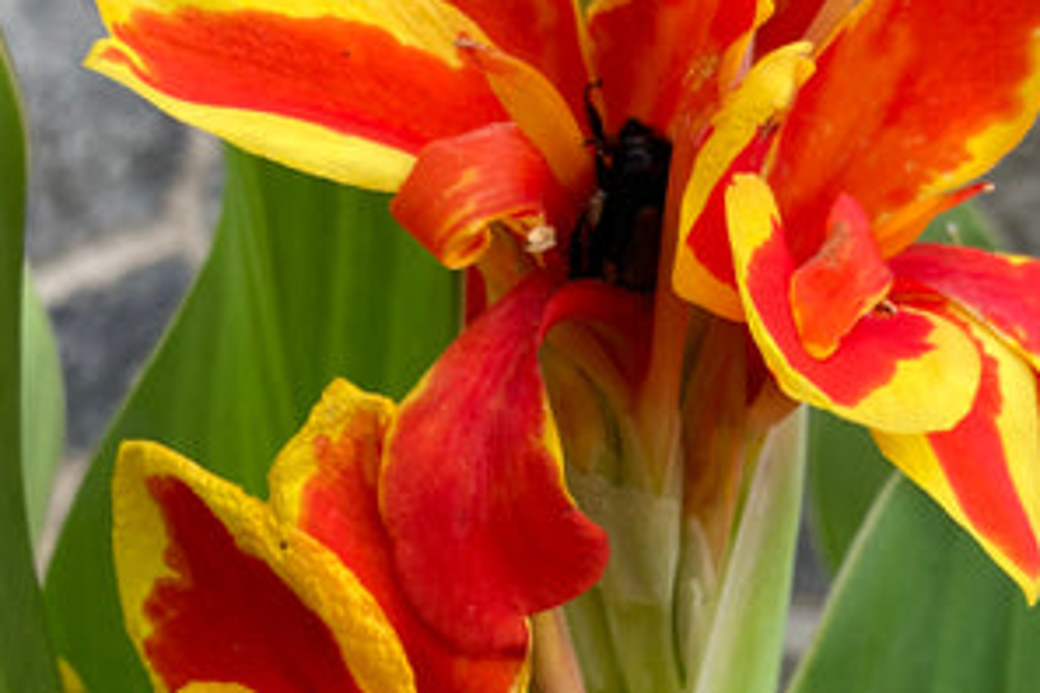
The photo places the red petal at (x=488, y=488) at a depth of 489mm.
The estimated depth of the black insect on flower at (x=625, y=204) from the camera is 521mm.
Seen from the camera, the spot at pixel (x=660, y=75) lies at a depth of 513mm.
